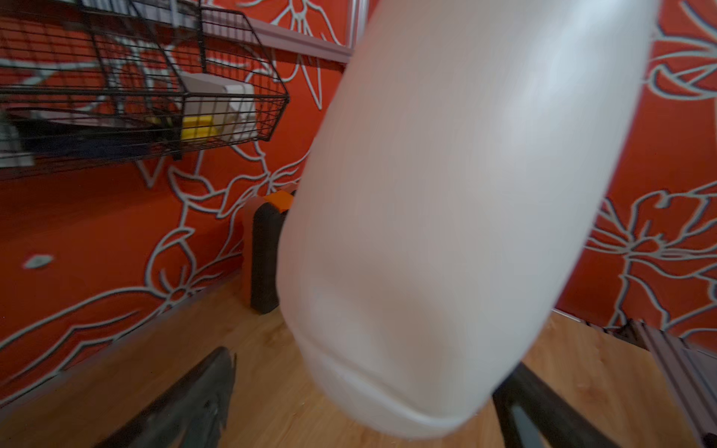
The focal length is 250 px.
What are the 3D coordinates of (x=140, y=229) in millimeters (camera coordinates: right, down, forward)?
(-316, 18, 356)

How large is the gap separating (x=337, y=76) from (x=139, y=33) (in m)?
0.396

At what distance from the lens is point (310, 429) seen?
28.7cm

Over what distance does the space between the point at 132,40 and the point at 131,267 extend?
0.906ft

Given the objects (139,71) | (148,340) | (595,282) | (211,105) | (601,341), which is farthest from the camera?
(595,282)

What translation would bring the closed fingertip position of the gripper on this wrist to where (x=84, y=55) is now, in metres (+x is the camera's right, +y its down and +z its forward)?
(-0.266, -0.195, 0.143)

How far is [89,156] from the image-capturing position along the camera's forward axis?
0.628 ft

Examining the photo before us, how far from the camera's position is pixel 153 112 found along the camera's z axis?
0.753 ft

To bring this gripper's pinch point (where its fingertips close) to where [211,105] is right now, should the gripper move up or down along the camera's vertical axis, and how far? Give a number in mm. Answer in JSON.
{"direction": "up", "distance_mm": 145}

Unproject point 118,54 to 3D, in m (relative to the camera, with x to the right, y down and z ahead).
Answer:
(-0.257, -0.159, 0.262)

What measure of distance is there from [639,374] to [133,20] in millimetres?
834

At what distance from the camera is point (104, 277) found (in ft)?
1.098

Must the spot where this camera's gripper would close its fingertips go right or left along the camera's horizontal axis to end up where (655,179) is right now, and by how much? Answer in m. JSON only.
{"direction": "right", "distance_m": 0.521}

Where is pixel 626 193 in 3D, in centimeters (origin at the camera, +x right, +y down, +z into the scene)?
(49.6, -4.0, 47.1)

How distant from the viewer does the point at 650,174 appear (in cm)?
44.6

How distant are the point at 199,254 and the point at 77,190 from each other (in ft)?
0.603

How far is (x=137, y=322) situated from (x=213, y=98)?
1.200ft

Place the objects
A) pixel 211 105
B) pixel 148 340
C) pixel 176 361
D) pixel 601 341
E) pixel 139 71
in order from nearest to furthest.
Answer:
pixel 211 105
pixel 139 71
pixel 176 361
pixel 148 340
pixel 601 341

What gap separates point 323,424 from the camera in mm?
293

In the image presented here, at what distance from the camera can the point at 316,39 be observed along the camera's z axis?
0.474 metres

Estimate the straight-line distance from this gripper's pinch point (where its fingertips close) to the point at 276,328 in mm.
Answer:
343

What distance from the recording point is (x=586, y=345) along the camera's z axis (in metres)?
0.448

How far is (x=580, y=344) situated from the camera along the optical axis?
0.448 meters

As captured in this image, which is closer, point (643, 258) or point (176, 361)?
point (176, 361)

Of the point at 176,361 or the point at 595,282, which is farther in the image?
the point at 595,282

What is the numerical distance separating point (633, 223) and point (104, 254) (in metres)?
0.872

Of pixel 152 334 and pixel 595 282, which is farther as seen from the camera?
pixel 595 282
